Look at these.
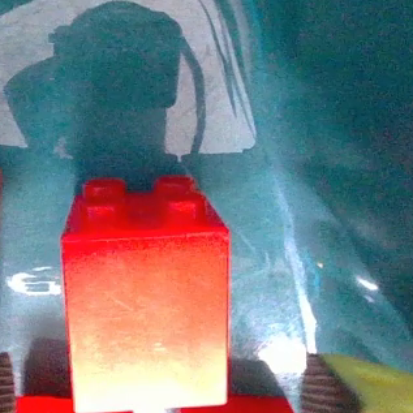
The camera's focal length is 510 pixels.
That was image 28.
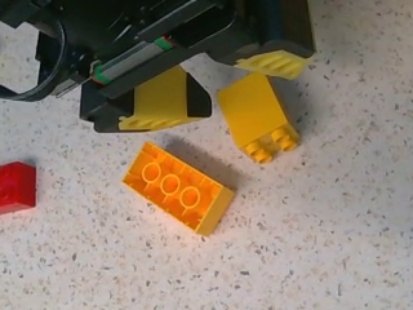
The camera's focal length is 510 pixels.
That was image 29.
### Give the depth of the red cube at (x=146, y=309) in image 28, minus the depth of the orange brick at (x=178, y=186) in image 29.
-20.3 centimetres

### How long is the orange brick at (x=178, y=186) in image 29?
6.7 centimetres

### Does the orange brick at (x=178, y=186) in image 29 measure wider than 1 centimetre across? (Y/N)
Y

